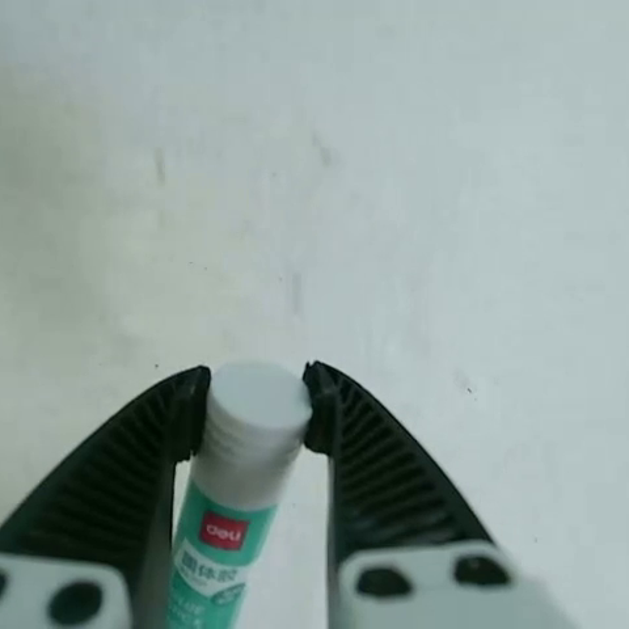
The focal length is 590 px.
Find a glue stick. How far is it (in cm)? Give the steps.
Location: (260, 402)
Edges: (187, 488), (275, 509)
Span in pixels = √((275 - 187)² + (509 - 488)²) = 90 px
Real span ≈ 2.1 cm
Distance = focal length · real span / span in pixels = 590 · 2.1 / 90 = 13.8 cm
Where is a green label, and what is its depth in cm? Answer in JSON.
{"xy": [219, 540], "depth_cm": 13.6}
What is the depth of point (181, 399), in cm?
11.8
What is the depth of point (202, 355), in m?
0.282
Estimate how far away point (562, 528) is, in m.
0.302
